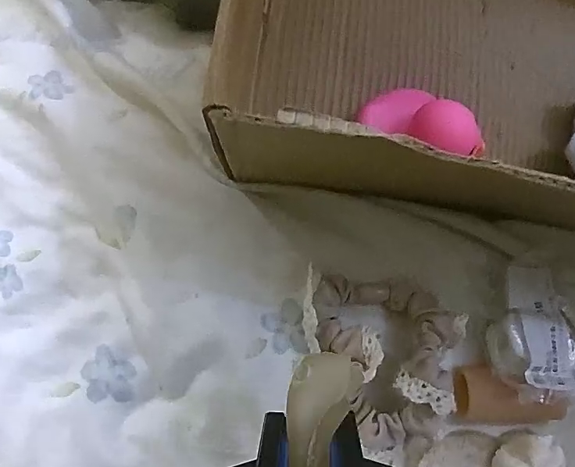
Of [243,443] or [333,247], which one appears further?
[333,247]

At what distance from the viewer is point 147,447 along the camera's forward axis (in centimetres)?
15.8

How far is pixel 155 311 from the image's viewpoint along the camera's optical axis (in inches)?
6.75

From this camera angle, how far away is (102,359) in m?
0.17

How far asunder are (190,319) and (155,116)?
8.5cm

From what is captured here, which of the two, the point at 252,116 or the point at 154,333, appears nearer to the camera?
the point at 252,116

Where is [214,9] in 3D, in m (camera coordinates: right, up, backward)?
(-0.035, 0.107, -0.210)

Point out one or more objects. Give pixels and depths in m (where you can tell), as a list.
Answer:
- open cardboard box [469,182]
- pink soft toy [419,123]: 0.173 m
- frilled beige scrunchie [419,330]: 0.171 m
- wrapped packet [540,346]: 0.164 m
- floral duvet [40,276]: 0.173 m
- peach tube [501,404]: 0.165 m

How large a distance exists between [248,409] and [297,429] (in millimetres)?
63

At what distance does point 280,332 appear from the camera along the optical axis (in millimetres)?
174

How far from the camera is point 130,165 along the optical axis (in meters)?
0.18

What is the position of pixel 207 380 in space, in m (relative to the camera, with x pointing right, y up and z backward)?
(-0.029, -0.053, -0.167)

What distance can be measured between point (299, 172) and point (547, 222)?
112 millimetres

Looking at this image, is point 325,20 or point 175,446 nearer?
point 175,446

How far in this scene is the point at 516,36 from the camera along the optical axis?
21.3 centimetres

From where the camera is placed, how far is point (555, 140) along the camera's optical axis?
20.8 centimetres

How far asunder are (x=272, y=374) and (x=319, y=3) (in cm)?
16.6

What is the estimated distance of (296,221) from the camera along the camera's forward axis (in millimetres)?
185
